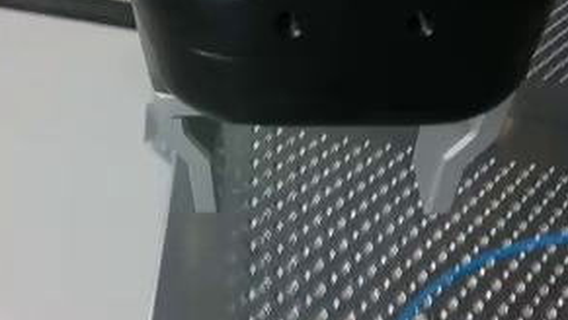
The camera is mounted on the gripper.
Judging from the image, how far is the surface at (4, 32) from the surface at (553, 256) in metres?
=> 0.541 m
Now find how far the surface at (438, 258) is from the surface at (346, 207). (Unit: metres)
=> 0.081 m
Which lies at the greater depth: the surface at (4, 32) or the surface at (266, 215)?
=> the surface at (4, 32)
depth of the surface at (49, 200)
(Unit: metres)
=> 0.467 m
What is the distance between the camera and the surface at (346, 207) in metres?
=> 0.475 m
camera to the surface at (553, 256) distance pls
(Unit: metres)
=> 0.489 m
